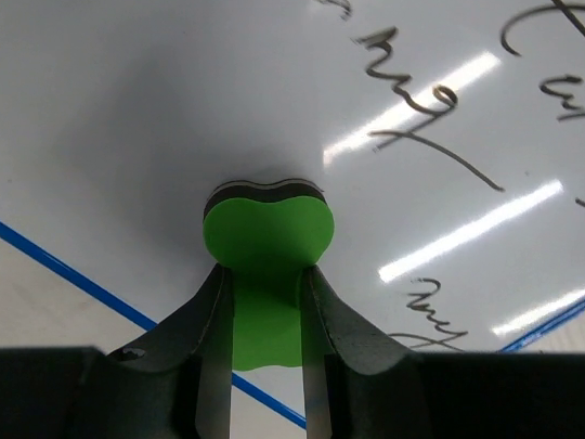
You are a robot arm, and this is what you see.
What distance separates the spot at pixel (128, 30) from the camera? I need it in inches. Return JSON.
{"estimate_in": 4.7}
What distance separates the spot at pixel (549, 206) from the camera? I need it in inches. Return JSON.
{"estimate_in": 6.2}
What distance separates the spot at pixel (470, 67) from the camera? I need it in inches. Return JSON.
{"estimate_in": 5.2}
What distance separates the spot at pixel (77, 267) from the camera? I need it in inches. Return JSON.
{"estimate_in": 6.2}
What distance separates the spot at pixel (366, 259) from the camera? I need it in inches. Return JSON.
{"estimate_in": 6.5}
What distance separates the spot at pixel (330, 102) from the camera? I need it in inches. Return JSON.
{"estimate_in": 5.2}
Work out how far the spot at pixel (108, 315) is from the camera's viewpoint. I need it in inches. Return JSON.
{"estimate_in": 6.7}
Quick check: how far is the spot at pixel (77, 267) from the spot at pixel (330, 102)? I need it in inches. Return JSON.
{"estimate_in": 4.4}
